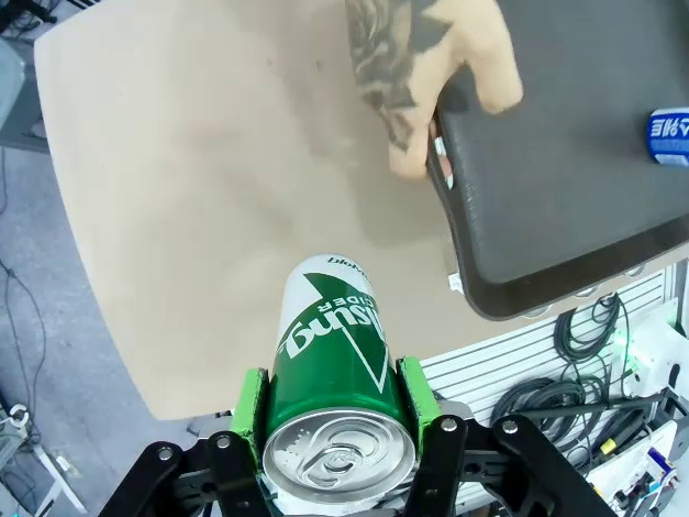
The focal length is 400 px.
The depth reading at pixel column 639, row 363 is 27.7 in.
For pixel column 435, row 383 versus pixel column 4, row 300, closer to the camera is pixel column 435, row 383.
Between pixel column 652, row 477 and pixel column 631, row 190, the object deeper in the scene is pixel column 652, row 477.
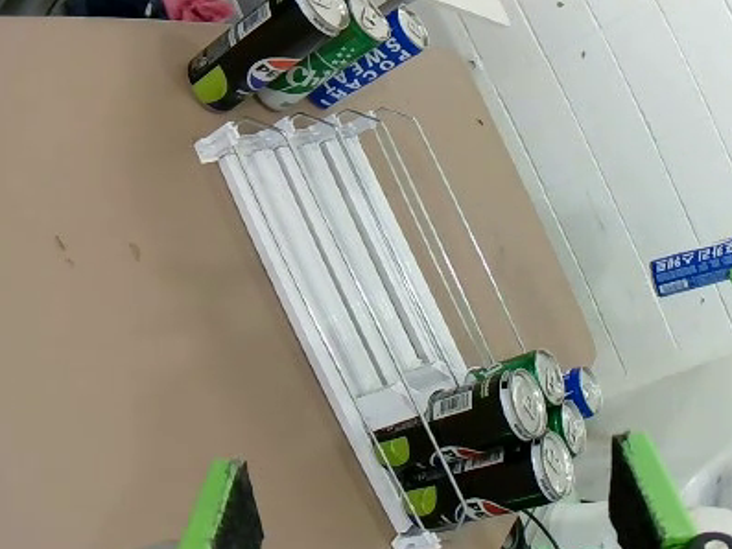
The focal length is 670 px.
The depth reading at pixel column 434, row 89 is 37.0 in.
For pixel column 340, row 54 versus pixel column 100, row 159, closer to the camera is pixel column 100, row 159.
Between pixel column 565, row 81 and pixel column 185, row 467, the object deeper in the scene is pixel column 565, row 81.
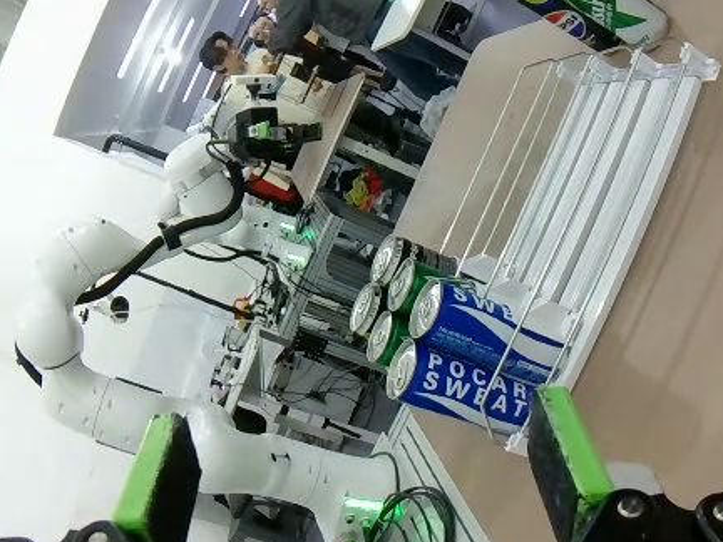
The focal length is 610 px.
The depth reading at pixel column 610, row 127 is 22.3 in.
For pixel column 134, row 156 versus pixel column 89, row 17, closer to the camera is pixel column 89, row 17.
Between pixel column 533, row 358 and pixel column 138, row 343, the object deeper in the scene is pixel column 138, row 343.
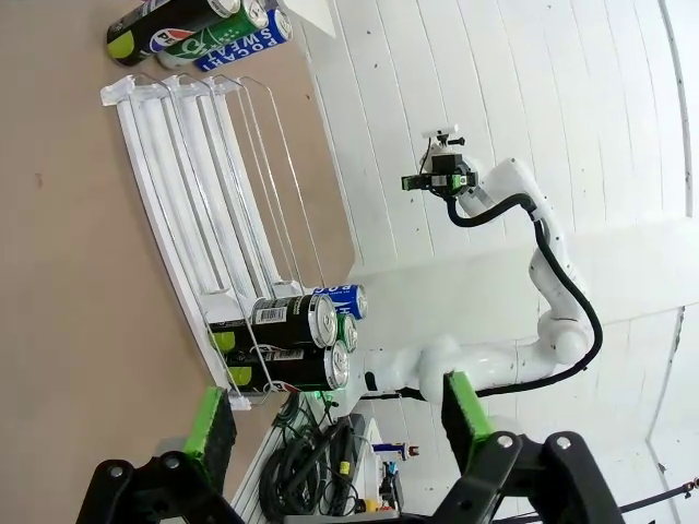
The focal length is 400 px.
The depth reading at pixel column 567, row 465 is 3.5 in.
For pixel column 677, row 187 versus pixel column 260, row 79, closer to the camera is pixel column 260, row 79.
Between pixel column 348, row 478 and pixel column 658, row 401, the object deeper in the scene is pixel column 658, row 401.
